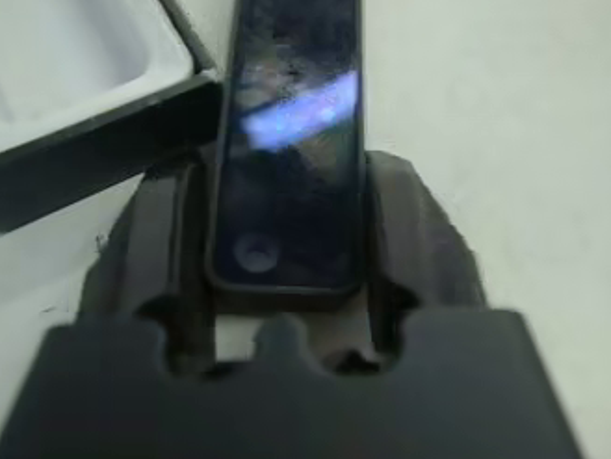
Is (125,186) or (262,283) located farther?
(125,186)

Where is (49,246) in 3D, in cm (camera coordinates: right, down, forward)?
(-5.0, 0.3, 10.7)

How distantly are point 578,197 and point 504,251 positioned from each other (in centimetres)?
2.3

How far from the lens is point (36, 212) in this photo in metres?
0.106

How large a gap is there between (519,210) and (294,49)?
59mm

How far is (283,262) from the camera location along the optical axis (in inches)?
3.64

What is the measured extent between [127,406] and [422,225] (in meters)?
0.051

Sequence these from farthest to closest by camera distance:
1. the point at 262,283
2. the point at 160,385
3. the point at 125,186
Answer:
1. the point at 125,186
2. the point at 262,283
3. the point at 160,385

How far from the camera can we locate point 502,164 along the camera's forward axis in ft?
0.402

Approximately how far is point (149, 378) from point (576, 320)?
88 millimetres

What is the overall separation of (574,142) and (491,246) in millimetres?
35

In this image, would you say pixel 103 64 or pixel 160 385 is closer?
pixel 160 385

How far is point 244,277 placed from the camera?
0.299ft

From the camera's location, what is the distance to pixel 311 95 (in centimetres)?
10.4

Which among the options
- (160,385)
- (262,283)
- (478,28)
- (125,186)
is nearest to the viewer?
(160,385)

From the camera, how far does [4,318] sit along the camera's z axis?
10.1cm

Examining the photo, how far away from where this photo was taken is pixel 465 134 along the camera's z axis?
0.125m

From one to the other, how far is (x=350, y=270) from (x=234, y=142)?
31 millimetres

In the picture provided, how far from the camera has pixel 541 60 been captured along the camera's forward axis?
0.134 metres

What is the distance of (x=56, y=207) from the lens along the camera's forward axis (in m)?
0.107

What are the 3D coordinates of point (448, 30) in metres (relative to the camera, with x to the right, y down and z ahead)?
(0.036, -0.050, 0.135)

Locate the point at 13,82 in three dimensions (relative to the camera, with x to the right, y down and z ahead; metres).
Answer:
(-0.063, -0.032, 0.116)

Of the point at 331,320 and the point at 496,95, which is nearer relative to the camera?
the point at 331,320
